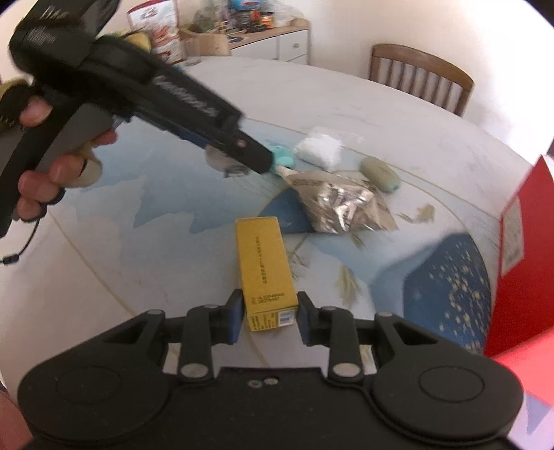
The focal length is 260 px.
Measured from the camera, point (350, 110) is 37.5 centimeters away.
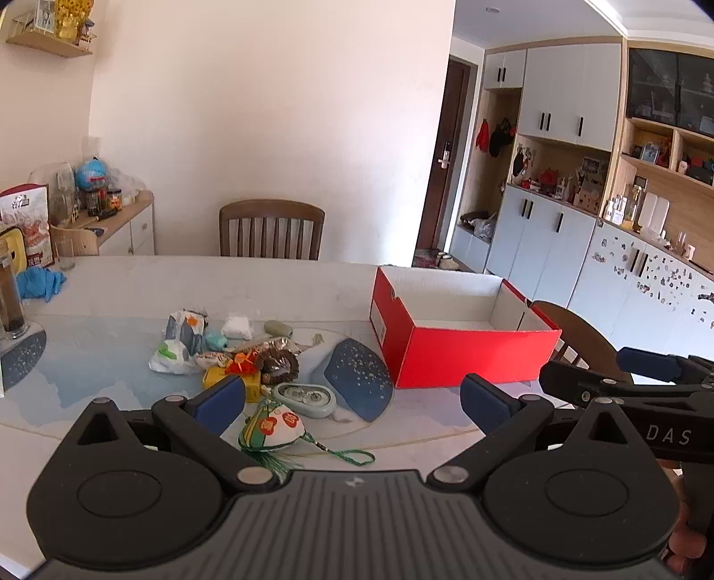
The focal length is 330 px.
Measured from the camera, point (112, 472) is 4.7 centimeters away.
